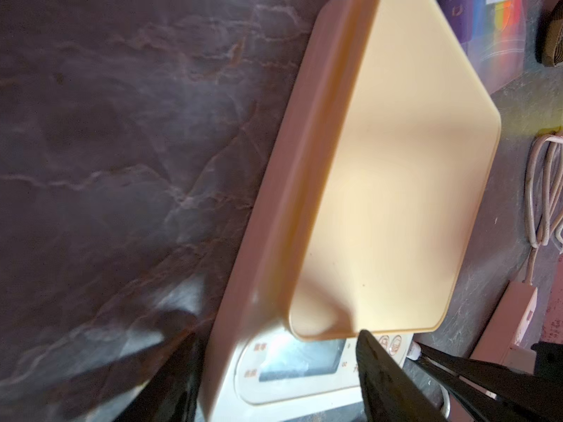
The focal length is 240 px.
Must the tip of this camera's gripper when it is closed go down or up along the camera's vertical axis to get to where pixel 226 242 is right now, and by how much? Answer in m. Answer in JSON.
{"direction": "up", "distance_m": 0.038}

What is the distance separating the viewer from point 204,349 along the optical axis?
0.323 feet

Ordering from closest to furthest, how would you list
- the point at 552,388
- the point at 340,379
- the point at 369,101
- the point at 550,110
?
the point at 369,101 < the point at 340,379 < the point at 552,388 < the point at 550,110

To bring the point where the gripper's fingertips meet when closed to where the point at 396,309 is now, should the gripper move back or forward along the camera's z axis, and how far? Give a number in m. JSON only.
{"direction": "forward", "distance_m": 0.023}

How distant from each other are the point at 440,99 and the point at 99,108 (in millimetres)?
130

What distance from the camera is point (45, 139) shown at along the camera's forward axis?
0.209 feet

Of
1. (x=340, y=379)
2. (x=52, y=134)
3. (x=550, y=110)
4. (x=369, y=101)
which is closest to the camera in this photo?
(x=52, y=134)

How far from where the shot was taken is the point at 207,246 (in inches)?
3.67

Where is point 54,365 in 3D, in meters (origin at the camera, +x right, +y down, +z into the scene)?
(-0.071, 0.045, 0.073)

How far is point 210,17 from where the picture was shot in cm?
8.0

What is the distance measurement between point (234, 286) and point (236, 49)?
0.084m

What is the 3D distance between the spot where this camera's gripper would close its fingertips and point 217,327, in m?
0.026

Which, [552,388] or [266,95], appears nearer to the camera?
[266,95]

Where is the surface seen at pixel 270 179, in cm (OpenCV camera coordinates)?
(-0.5, -1.2, 9.6)

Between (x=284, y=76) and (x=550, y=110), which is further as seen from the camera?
(x=550, y=110)

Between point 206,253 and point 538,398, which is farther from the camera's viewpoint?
point 538,398

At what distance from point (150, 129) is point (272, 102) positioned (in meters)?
0.048

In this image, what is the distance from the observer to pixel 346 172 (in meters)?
0.086

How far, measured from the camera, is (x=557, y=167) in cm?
37.3

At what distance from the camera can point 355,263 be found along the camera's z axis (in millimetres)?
97

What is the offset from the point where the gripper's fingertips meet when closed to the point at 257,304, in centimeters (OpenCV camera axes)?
(-0.8, -1.8, -0.8)

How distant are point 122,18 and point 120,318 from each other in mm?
88

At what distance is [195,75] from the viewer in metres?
0.081

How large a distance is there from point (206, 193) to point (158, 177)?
1.7 centimetres

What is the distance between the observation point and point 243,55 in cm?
8.8

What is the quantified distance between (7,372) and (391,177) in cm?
14.0

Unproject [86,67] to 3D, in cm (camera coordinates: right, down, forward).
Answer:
(-5.5, -3.8, 6.6)
